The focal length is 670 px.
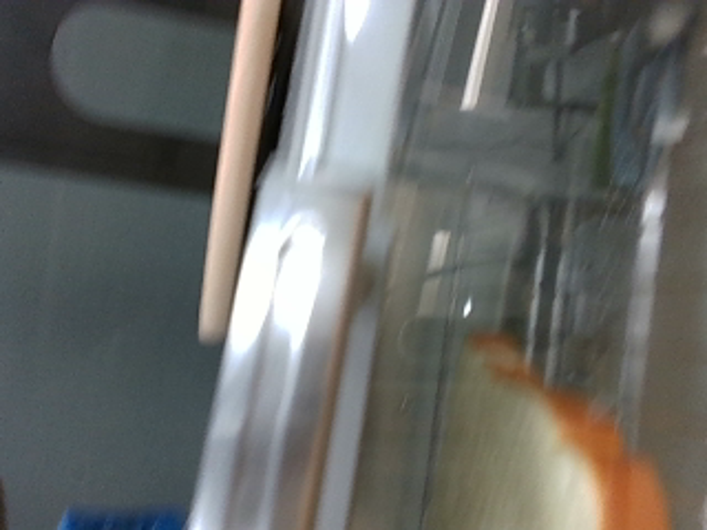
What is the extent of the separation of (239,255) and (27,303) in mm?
304

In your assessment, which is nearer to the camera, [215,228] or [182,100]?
[215,228]

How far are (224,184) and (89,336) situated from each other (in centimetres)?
30.9

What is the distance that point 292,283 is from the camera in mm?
118

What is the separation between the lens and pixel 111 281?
486 mm

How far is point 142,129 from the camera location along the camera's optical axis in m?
0.357

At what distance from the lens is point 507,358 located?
10.79 inches

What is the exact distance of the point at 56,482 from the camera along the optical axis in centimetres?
51.1

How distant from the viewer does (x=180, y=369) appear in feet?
1.650

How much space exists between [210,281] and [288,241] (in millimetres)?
146

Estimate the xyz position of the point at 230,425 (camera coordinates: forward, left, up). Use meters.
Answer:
(0.117, 0.023, -0.028)

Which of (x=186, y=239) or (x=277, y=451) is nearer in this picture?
(x=277, y=451)

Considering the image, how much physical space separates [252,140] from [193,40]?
23.8 centimetres

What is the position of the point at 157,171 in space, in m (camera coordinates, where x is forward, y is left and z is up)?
(0.362, 0.110, 0.049)

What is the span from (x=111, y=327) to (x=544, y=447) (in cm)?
37.4

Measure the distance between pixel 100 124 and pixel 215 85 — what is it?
0.109 metres

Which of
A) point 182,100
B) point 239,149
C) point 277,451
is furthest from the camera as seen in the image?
point 182,100

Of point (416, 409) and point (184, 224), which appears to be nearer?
point (416, 409)

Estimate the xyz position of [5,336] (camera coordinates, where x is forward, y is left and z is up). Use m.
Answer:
(0.488, 0.258, -0.052)

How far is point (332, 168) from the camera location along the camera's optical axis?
171mm

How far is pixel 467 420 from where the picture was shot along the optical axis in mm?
263

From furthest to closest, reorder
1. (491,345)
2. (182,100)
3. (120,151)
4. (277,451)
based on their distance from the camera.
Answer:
(182,100), (120,151), (491,345), (277,451)

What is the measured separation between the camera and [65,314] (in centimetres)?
48.9
